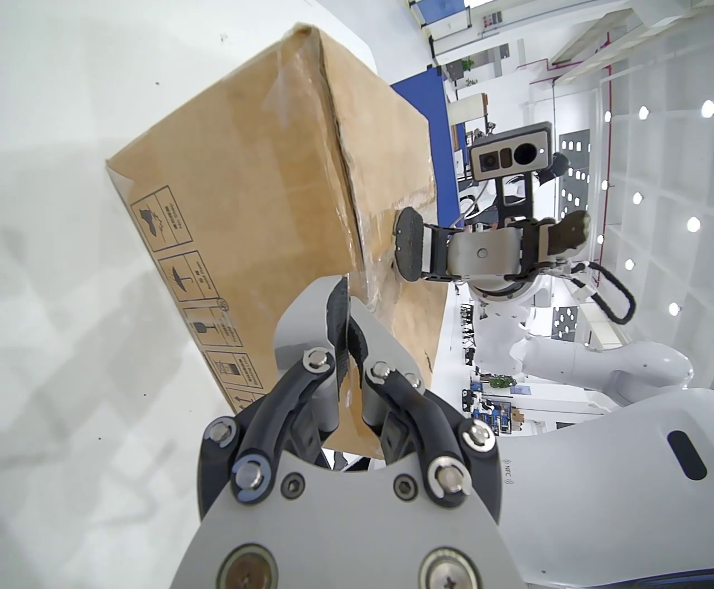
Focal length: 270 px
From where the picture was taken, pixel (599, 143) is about 237.9 in away.
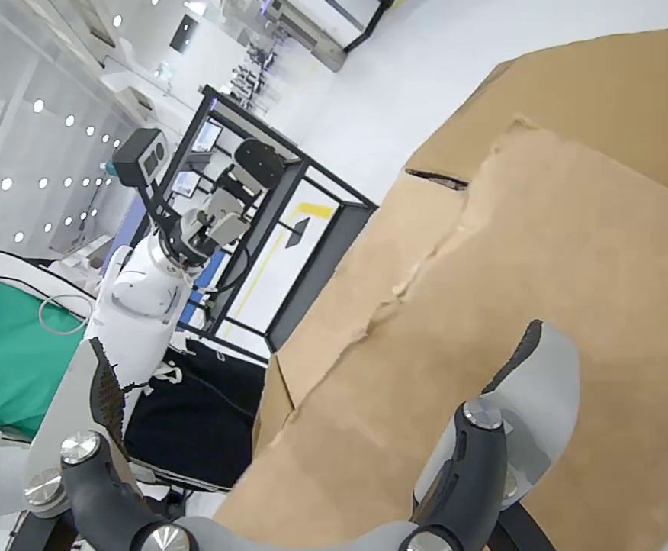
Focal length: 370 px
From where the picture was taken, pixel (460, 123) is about 12.4 in away.
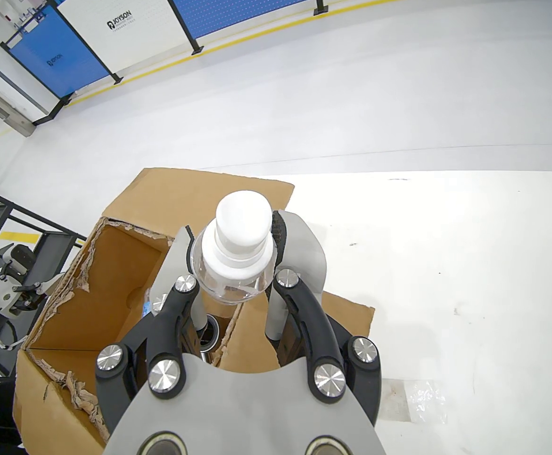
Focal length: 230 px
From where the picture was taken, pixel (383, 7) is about 72.7 in away.
